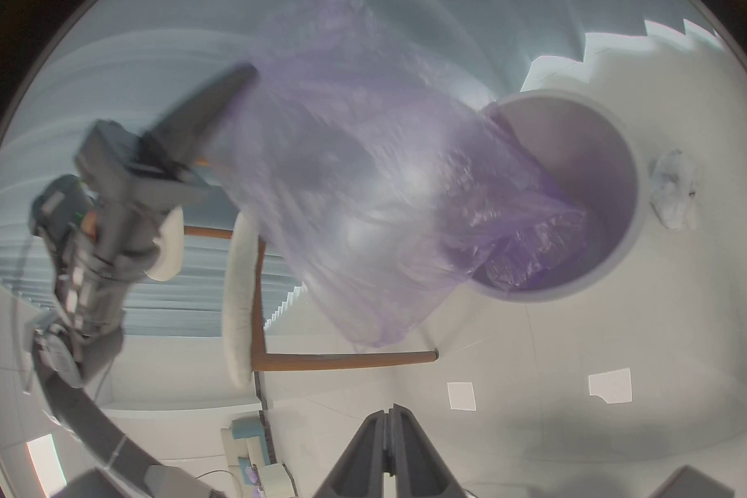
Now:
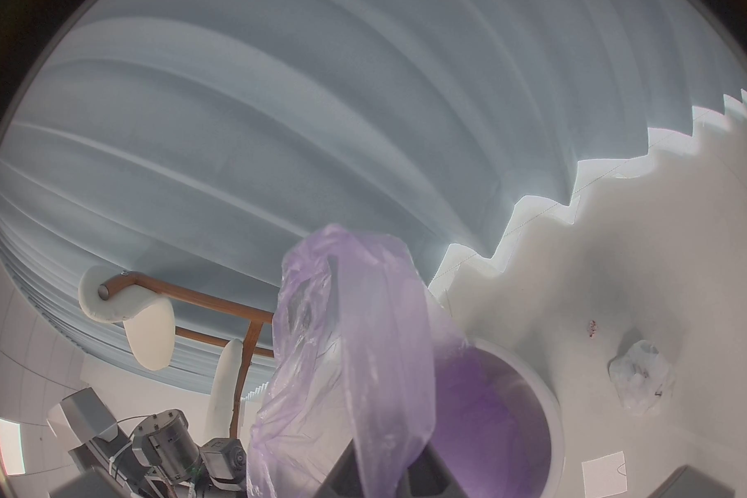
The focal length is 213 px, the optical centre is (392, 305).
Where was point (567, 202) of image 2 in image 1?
[580, 60]
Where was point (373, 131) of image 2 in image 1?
out of view
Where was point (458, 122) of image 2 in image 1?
out of view
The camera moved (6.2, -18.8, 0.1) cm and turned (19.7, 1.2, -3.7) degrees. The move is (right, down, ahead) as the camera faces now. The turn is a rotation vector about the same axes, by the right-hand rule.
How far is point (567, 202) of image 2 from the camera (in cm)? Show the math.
Same point in image 1: (580, 60)
Lens distortion: too large to triangulate
Depth by eye ≈ 33.3 cm
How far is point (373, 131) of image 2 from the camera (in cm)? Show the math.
Same point in image 1: out of view, so can't triangulate
Depth by eye ≈ 23.3 cm
